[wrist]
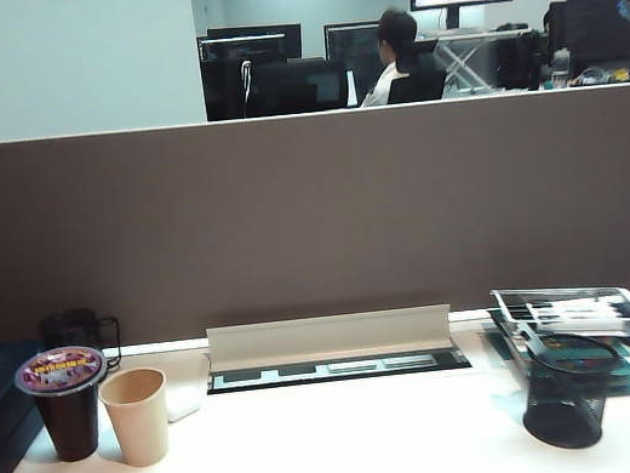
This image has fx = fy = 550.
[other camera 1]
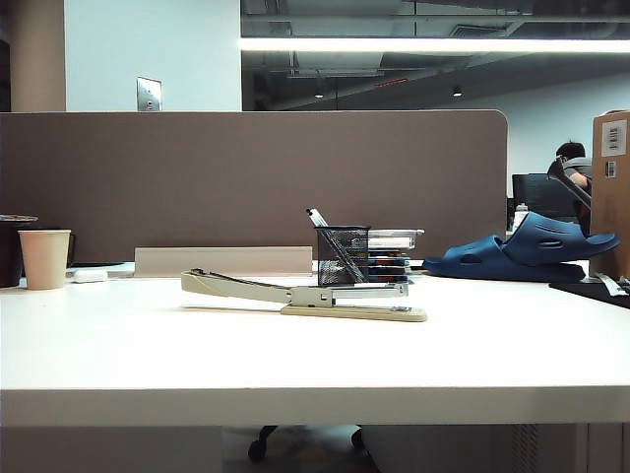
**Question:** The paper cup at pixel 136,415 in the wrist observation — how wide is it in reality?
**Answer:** I'd put it at 62 millimetres.

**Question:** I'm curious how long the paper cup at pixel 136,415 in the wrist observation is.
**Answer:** It's 109 millimetres long.

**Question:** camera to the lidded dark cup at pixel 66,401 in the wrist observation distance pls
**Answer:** The depth is 592 millimetres.

